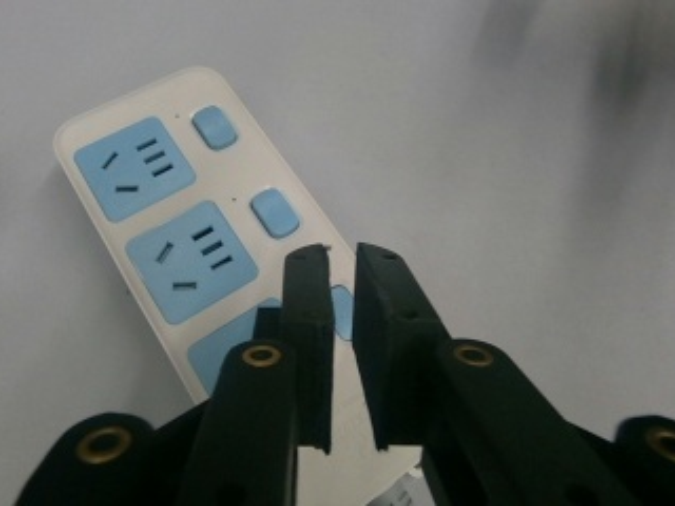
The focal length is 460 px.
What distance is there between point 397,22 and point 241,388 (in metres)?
0.23

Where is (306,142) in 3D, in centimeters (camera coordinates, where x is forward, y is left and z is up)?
(20.7, 1.4, 5.0)

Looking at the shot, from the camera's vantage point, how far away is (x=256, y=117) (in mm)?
208

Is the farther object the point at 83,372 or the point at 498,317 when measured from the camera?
the point at 498,317

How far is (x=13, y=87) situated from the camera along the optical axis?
197 mm

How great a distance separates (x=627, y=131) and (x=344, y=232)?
15.2cm

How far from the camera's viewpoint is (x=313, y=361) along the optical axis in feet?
0.25

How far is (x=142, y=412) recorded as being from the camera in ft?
0.52

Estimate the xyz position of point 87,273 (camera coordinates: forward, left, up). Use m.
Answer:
(0.172, 0.099, -0.008)

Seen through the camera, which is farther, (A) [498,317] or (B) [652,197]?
(B) [652,197]

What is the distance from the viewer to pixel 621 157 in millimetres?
228

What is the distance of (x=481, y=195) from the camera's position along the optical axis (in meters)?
0.21

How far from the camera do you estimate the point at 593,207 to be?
216mm

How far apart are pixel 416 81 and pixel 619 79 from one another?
107 millimetres

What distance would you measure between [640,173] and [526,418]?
0.695ft

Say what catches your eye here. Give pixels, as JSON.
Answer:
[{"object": "blue switch", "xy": [336, 313]}]

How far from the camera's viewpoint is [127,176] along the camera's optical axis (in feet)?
0.52

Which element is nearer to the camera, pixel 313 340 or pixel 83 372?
pixel 313 340
